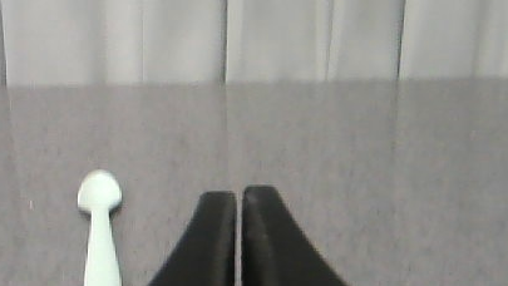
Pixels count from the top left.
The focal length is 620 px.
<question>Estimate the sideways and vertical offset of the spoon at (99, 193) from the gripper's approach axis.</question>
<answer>The gripper should go 9.7 cm left and 18.5 cm down.</answer>
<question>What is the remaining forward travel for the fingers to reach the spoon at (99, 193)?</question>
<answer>About 30.3 cm, forward only.</answer>
